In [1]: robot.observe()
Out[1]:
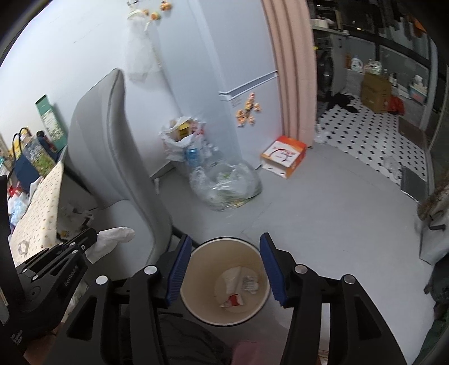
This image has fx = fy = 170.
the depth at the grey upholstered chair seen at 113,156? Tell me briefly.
Somewhere near 0.305 m.
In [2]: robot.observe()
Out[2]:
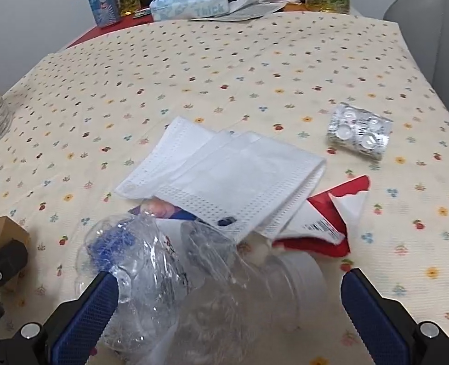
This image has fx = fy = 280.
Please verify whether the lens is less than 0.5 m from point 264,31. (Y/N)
Y
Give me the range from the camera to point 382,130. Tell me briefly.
Estimated at 0.165 m.
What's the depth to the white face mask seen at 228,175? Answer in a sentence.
It's about 0.152 m away.
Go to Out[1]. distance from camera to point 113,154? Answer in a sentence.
The camera is 0.305 m from point 113,154.
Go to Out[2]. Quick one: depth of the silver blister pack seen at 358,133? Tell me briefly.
Close to 0.171 m.
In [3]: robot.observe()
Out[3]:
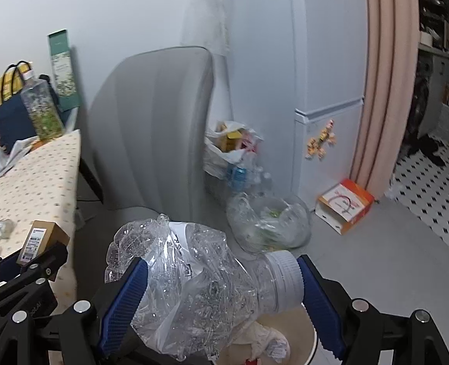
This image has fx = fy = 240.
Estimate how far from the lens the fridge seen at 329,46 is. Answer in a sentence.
Its depth is about 0.703 m.
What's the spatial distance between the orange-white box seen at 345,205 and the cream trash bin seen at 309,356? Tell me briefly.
Best guess: 0.879 m.
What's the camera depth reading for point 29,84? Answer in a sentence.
I'd estimate 0.464 m.
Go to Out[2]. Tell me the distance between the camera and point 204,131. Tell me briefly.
Roughly 0.187 m.
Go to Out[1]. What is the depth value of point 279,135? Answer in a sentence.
That's 1.141 m.
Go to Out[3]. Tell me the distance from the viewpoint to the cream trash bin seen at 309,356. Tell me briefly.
0.373 m or so.
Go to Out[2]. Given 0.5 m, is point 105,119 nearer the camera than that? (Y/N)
Y
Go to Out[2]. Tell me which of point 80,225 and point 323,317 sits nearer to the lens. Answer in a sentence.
Point 323,317 is the nearer one.
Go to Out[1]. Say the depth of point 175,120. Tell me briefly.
Looks like 1.093 m.
